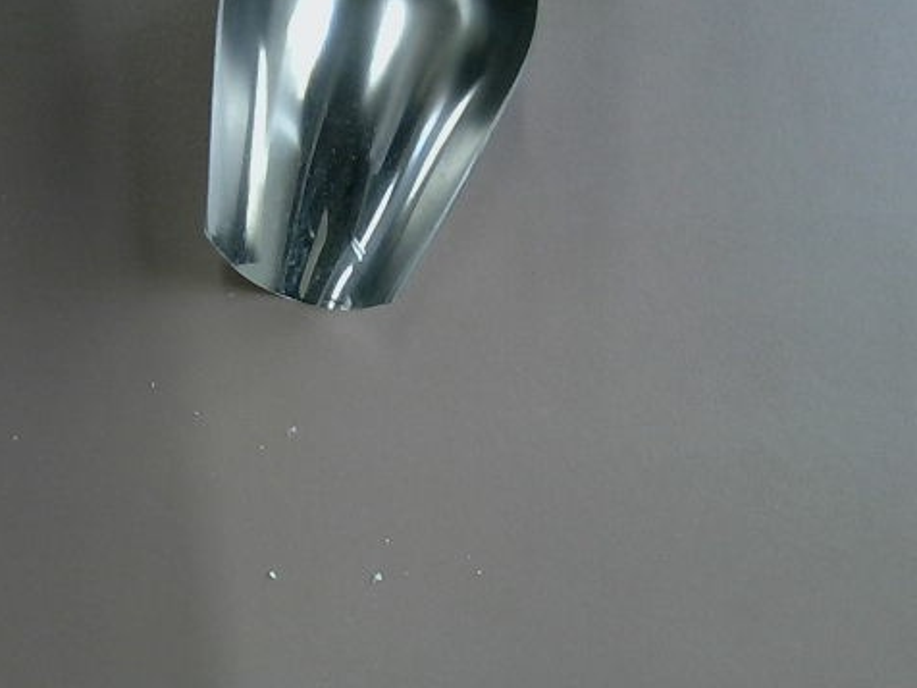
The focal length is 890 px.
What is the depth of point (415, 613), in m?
0.336
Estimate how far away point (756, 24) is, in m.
0.310
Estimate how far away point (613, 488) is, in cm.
33.1
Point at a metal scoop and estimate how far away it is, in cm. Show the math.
Location: (363, 108)
Opposite edges: (208, 111), (497, 125)
Span in the image = √((497 − 208)² + (125 − 111)²) = 289 px
Actual span ≈ 9.2 cm
Depth = focal length × actual span / span in the image = 890 × 9.2 / 289 = 28.3 cm
